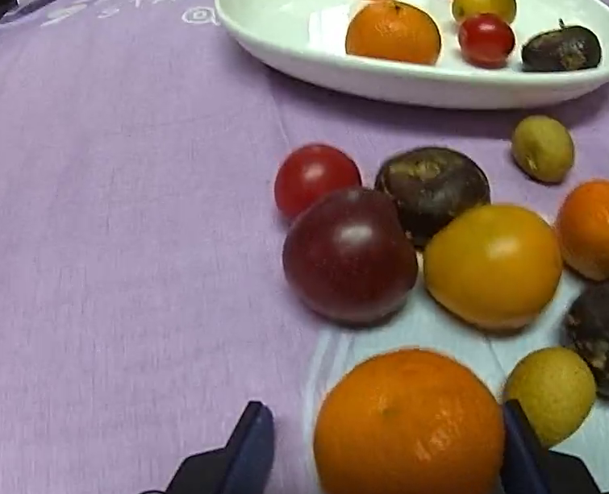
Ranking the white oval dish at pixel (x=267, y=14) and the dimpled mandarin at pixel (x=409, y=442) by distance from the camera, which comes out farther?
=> the white oval dish
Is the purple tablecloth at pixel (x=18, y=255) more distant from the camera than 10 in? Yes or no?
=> no
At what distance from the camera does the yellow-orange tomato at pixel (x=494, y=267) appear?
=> approx. 12.8 cm
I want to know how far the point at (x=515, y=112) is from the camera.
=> approx. 22.7 cm
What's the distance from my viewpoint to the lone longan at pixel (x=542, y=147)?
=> approx. 18.2 cm
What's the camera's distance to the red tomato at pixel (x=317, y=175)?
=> approx. 16.2 cm
